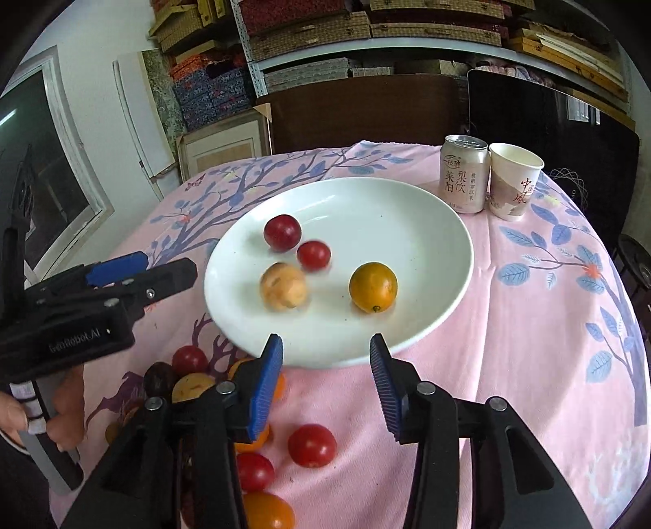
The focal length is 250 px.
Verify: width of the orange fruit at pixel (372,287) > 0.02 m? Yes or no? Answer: Yes
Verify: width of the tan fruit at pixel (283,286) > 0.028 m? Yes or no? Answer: Yes
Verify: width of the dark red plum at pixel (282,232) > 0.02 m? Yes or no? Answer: Yes
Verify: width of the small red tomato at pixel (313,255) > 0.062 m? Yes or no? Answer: No
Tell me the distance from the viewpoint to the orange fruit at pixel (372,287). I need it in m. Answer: 0.176 m
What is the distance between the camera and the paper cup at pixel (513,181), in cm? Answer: 20.8 cm
